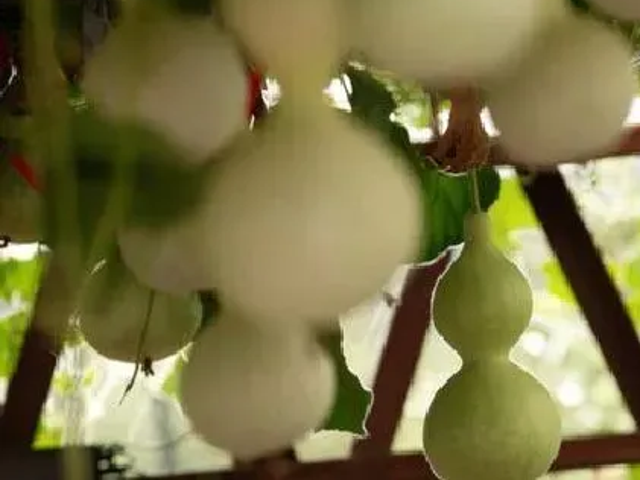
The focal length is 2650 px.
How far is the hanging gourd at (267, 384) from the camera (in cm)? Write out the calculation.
Edges: (180, 384), (335, 384)
Actual size ~ 9.3 cm
Size in the image = 335 - 180 = 155 px
Depth = focal length * actual size / size in the image = 2650 * 9.3 / 155 = 159.0 cm
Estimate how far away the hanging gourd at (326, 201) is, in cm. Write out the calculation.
Edges: (202, 211), (423, 213)
Actual size ~ 12.1 cm
Size in the image = sqrt((423 - 202)**2 + (213 - 211)**2) = 221 px
Depth = focal length * actual size / size in the image = 2650 * 12.1 / 221 = 145.1 cm
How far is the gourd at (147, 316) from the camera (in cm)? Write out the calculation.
Edges: (85, 290), (192, 340)
Actual size ~ 9.0 cm
Size in the image = sqrt((192 - 85)**2 + (340 - 290)**2) = 118 px
Depth = focal length * actual size / size in the image = 2650 * 9.0 / 118 = 202.1 cm
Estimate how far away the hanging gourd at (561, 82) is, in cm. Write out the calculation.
Edges: (486, 93), (635, 93)
Actual size ~ 9.0 cm
Size in the image = 635 - 486 = 149 px
Depth = focal length * actual size / size in the image = 2650 * 9.0 / 149 = 160.1 cm
